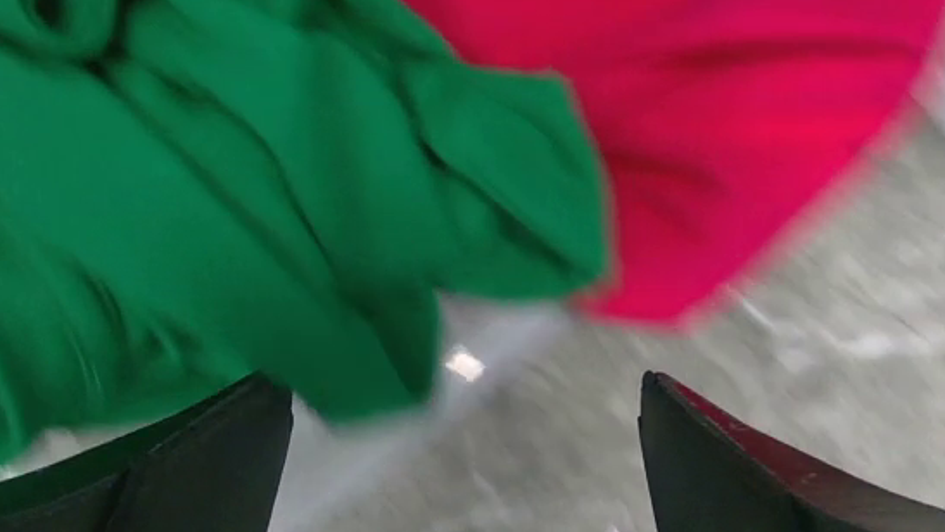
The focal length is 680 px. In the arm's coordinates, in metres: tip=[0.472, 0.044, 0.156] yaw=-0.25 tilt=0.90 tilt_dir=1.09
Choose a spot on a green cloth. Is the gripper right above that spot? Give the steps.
Green cloth: pixel (235, 161)
Going straight down, the gripper lands at: (390, 342)
Gap right in the picture: about -0.048 m
Gap up in the picture: about 0.045 m
Picture right, in the arm's axes = (cos(yaw), sin(yaw)) = (cos(-0.25), sin(-0.25)) = (0.969, -0.247)
Picture up, in the arm's axes = (-sin(yaw), cos(yaw)) = (0.247, 0.969)
Move = gap right * picture right + gap up * picture up = -0.048 * (0.969, -0.247) + 0.045 * (0.247, 0.969) = (-0.035, 0.055) m
New position = tip + move = (0.472, 0.044) + (-0.035, 0.055) = (0.437, 0.099) m
Length of the move = sqrt((-0.035)^2 + 0.055^2) = 0.065 m
Lined up (within 0.02 m)? 0.065 >= 0.02, so no
